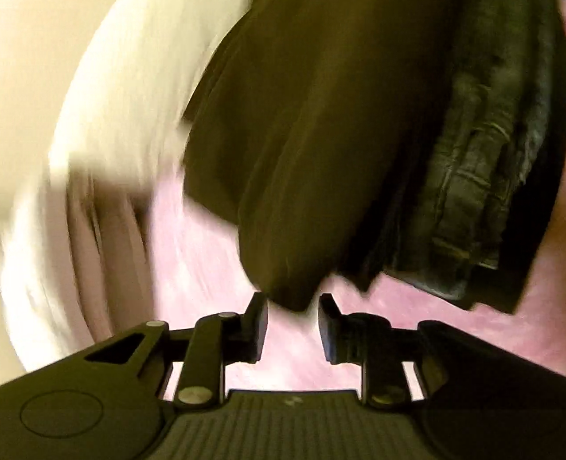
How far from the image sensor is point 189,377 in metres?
0.07

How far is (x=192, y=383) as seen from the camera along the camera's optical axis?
0.215 feet

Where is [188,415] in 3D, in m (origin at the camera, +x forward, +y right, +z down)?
(0.054, -0.018, 0.035)

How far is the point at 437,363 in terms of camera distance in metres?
0.07

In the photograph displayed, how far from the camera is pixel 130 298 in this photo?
1.943 ft

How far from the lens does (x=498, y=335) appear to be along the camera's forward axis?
18.4 cm

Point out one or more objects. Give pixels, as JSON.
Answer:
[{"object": "dark garment", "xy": [322, 137]}, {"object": "jeans", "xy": [476, 185]}]

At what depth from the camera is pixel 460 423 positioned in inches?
1.78

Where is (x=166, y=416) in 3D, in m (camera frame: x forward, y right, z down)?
(0.054, -0.023, 0.036)

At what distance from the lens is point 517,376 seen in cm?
5.4

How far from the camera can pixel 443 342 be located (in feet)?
0.26

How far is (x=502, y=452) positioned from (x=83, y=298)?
2.072 ft

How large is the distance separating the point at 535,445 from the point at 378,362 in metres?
0.04
